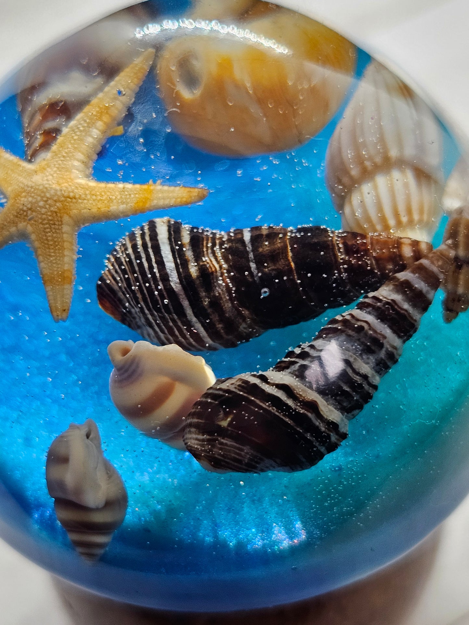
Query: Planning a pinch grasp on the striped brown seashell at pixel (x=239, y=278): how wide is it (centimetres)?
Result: About 0.9 cm.
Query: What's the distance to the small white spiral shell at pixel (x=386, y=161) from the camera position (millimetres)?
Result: About 79 mm.
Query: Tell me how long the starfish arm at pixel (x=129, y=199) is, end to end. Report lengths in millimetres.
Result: 11 mm.
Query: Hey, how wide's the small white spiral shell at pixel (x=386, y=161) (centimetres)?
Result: Maybe 1.0 cm.
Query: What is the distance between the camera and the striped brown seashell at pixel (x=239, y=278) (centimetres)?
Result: Estimated at 7.3 cm.
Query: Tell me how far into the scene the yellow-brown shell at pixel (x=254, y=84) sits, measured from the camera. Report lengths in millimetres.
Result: Estimated at 82 mm.
